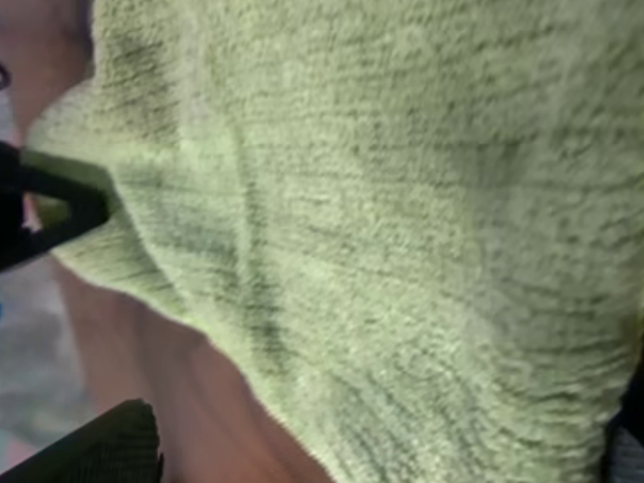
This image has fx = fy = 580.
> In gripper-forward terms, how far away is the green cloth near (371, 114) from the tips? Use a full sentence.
The fingertips would draw level with the green cloth after a forward move of 4.9 centimetres.
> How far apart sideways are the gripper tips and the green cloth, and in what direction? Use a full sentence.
The left/right gap between the gripper fingers and the green cloth measures 0.1 centimetres left.
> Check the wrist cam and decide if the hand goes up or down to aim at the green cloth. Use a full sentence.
To be aimed dead at the green cloth, I should move in my camera view up.
